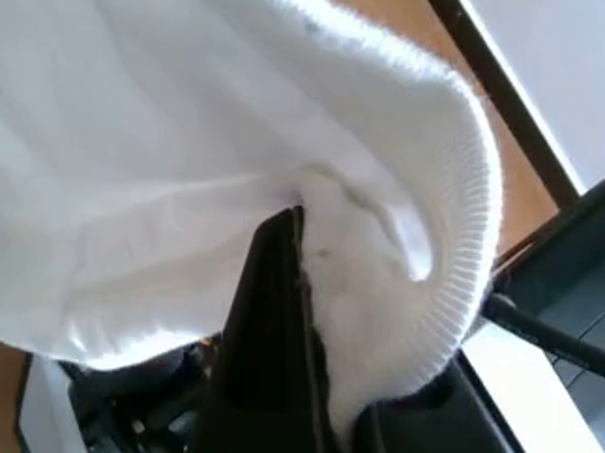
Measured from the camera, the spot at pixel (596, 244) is 0.421 metres away.
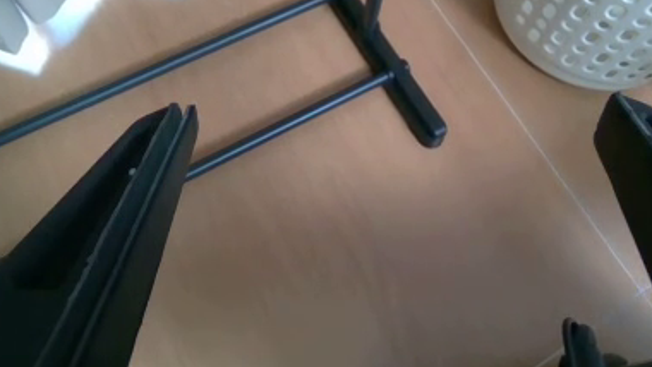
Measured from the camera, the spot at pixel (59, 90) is 0.828 metres away.
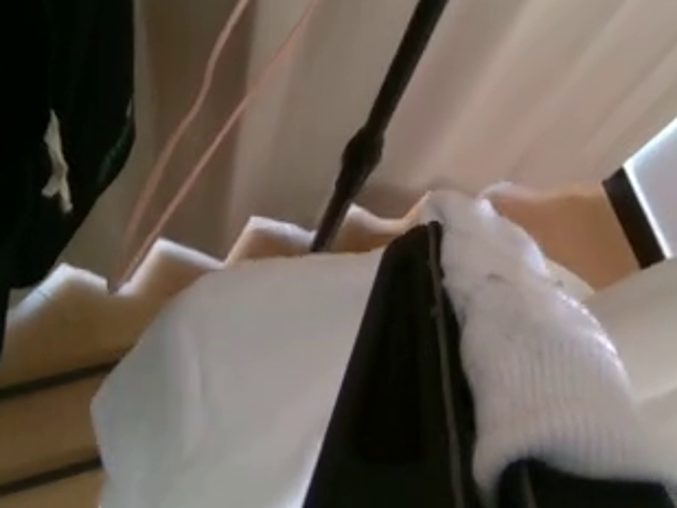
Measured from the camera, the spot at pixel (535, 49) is 1.138 metres away.
